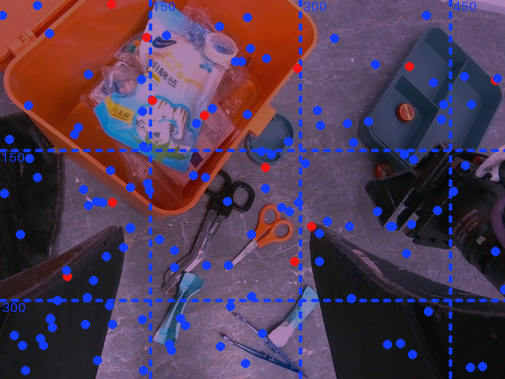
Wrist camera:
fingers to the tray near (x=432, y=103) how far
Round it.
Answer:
0.44 meters
